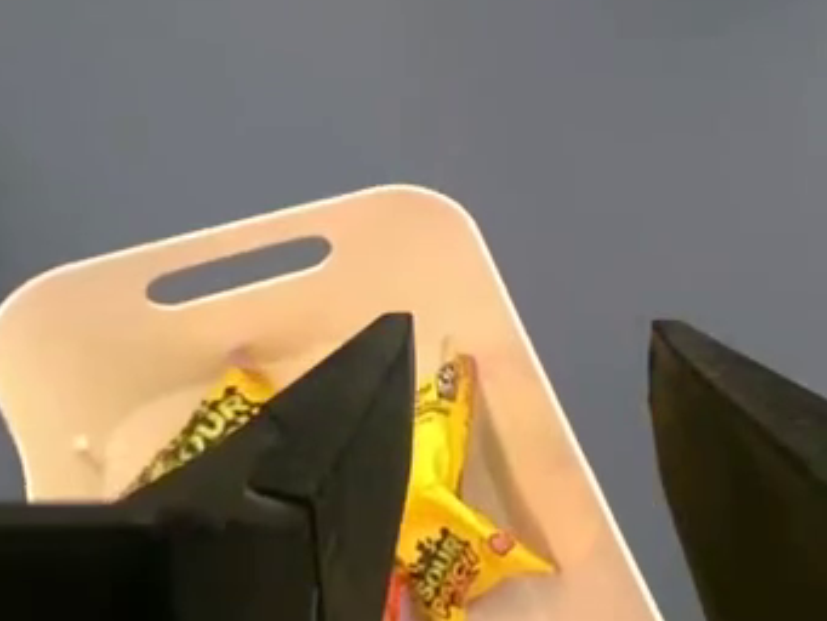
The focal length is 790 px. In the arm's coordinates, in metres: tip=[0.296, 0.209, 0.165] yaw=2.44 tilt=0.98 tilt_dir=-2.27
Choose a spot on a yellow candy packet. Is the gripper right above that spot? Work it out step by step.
Yellow candy packet: at (234, 394)
Where the gripper would land: (505, 564)
Gap right in the picture ≈ -0.087 m
Gap up in the picture ≈ 0.052 m
Picture right, in the arm's axes = (cos(yaw), sin(yaw)) = (cos(2.44), sin(2.44)) = (-0.764, 0.645)
Picture up, in the arm's axes = (-sin(yaw), cos(yaw)) = (-0.645, -0.764)
Move = gap right · picture right + gap up · picture up = -0.087 · (-0.764, 0.645) + 0.052 · (-0.645, -0.764) = (0.033, -0.096) m
Target = tip + move = (0.296, 0.209) + (0.033, -0.096) = (0.329, 0.113) m
Distance to move = √(0.033² + (-0.096)²) = 0.102 m
Lined up (within 0.02 m)? 0.102 ≥ 0.02, so no
